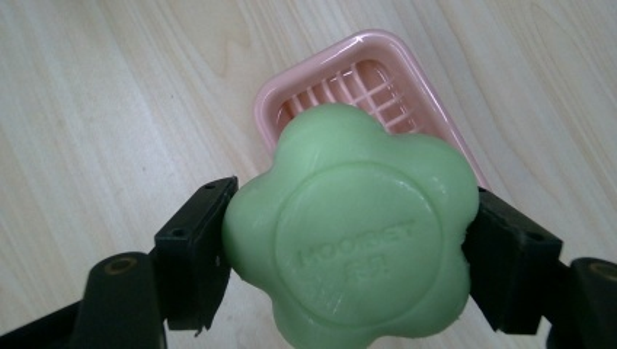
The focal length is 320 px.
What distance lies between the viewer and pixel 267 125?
155 mm

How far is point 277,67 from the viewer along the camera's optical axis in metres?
0.189

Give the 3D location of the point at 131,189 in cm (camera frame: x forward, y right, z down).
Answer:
(18.6, -10.4, 0.9)

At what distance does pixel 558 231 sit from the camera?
0.179 m

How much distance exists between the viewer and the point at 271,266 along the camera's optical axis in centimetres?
6.3

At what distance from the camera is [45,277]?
0.184 metres

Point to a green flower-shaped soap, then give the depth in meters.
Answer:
(349, 233), 0.060 meters

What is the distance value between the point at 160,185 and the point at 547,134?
0.228m

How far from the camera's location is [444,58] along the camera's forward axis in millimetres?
186

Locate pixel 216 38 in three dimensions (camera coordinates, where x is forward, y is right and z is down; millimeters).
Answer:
(191, -56, -82)

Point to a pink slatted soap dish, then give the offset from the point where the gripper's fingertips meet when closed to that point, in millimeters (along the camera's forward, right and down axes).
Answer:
(368, 80), offset (56, 24, -56)

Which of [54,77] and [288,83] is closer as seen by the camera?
[288,83]

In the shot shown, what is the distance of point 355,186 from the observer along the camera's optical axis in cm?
5.9

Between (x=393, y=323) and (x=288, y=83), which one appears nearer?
(x=393, y=323)

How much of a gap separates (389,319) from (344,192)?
0.090 ft

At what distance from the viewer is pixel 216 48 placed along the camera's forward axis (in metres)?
0.191

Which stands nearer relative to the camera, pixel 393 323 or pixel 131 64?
pixel 393 323

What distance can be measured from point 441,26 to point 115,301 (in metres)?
0.206
